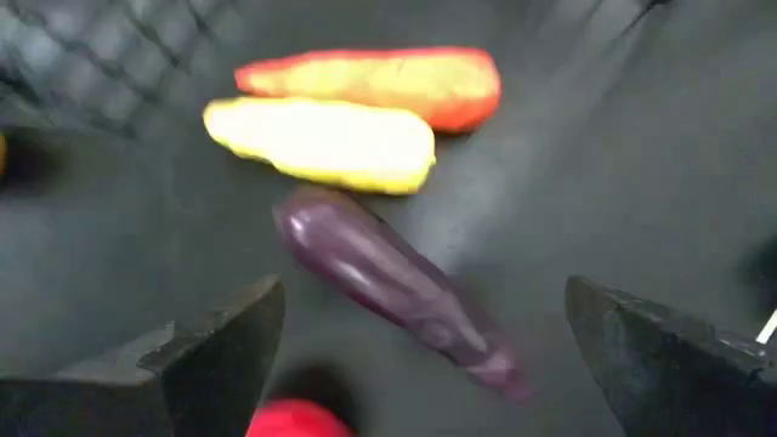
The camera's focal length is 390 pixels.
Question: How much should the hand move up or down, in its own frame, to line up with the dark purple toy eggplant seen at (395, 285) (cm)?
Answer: 3.4 down

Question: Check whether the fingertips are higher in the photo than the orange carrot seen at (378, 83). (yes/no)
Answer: No.

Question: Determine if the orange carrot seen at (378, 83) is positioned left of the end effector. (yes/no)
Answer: Yes.

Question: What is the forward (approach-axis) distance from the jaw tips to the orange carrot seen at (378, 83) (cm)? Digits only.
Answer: 11.4

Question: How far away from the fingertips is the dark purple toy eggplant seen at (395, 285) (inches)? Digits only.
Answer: 2.9

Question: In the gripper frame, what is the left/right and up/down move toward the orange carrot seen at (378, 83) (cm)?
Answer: 1.8 left, 5.4 up

